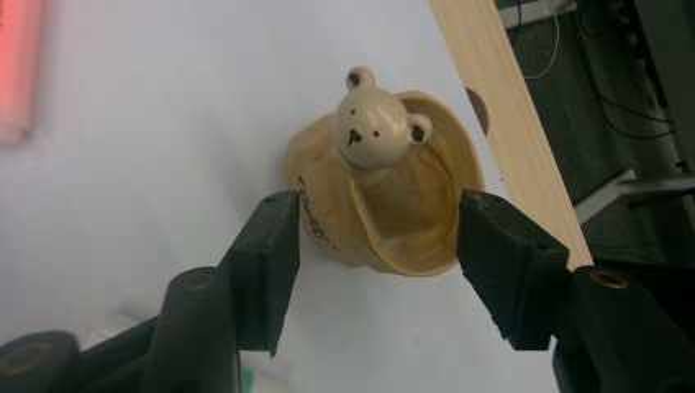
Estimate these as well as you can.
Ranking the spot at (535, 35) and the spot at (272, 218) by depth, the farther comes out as the spot at (535, 35).
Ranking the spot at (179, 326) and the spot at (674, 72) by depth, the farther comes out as the spot at (674, 72).
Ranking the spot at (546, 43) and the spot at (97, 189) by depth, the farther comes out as the spot at (546, 43).
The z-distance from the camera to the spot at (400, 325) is 8.7 inches.
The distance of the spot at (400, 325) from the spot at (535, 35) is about 56.9 inches.
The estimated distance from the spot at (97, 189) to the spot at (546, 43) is 61.7 inches.
